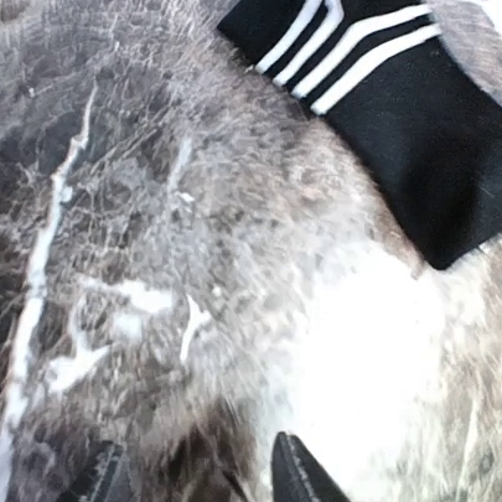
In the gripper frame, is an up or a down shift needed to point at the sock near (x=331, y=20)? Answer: Up.
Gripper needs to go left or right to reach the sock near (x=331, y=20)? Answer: Right.
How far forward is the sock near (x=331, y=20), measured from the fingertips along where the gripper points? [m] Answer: 0.102 m.
